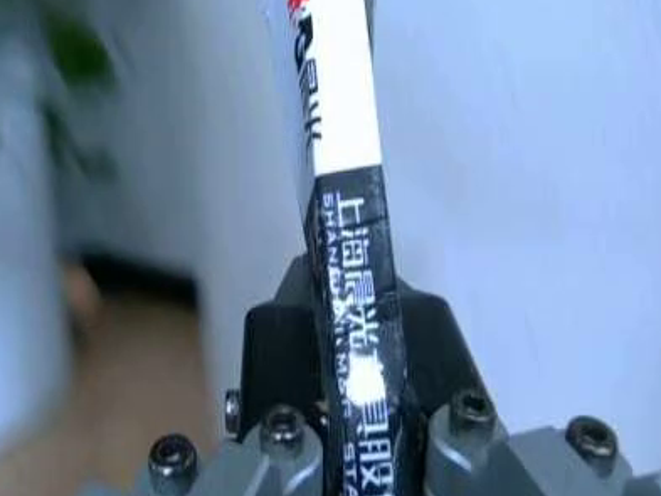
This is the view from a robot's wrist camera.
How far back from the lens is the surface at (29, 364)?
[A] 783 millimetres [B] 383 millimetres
[A]
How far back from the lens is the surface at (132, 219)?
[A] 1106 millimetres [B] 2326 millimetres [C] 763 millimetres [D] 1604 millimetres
[A]
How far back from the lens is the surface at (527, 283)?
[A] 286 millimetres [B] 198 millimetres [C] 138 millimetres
[A]
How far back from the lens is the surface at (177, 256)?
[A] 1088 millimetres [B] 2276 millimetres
[A]
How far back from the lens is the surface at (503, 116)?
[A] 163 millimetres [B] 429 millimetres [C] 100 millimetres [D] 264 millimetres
[D]
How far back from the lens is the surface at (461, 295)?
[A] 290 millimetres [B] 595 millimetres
[A]
